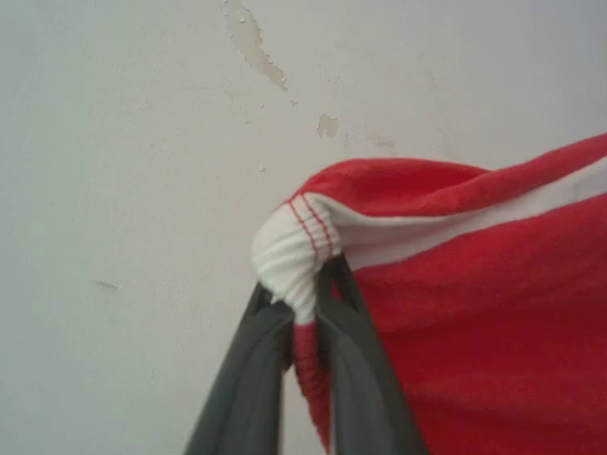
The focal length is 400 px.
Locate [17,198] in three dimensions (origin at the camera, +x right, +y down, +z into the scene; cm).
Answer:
(-18.3, -1.9, 25.9)

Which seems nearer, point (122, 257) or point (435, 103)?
point (122, 257)

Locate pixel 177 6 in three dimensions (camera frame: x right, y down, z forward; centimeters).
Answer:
(-9.3, -16.2, 28.3)

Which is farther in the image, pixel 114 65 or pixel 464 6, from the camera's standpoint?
pixel 464 6

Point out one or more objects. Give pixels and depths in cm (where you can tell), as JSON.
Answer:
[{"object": "shorts", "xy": [576, 350]}, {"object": "pale wall", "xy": [42, 112], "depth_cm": 26.0}]

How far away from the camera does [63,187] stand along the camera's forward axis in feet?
0.862

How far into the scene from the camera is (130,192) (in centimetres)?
27.2

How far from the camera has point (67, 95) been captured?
263 mm

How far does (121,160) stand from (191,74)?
3.10 inches

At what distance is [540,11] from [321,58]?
0.226 metres

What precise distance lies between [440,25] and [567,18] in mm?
139

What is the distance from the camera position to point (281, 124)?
0.301m

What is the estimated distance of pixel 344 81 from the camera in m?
0.314

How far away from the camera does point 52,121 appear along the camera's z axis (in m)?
0.262

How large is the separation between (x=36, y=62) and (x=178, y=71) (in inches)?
3.56

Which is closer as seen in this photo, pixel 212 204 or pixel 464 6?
pixel 212 204

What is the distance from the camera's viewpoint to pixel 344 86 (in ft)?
1.032

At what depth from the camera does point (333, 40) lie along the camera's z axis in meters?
0.312
